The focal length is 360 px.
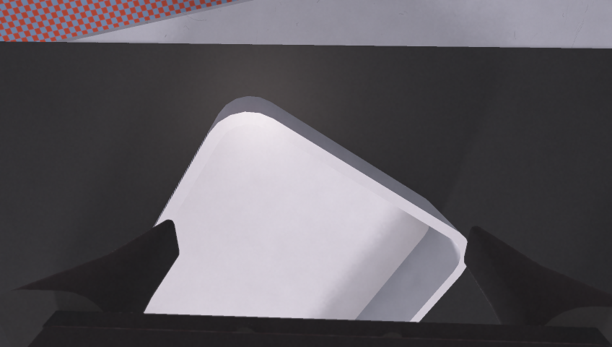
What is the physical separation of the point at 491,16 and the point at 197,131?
0.708 ft

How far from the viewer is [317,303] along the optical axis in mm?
313

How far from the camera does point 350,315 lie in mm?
322

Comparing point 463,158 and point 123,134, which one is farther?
point 463,158

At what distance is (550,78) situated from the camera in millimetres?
266

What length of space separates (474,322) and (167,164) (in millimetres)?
315

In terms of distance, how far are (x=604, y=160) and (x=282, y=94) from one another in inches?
10.69

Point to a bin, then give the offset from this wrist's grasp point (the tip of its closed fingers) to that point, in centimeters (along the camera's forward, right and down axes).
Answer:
(299,228), offset (14.9, -1.0, 1.8)

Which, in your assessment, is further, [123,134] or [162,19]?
[123,134]

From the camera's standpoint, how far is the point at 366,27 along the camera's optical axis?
0.782 ft

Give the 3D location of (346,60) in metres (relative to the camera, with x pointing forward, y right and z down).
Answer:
(0.244, 0.027, -0.077)

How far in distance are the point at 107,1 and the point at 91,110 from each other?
696 millimetres

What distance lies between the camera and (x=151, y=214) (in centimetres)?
26.8

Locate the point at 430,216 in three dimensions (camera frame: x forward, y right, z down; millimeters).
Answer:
(236, 82, 28)

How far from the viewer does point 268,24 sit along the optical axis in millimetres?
230

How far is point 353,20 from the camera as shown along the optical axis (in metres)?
0.236

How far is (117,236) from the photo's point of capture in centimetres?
27.1
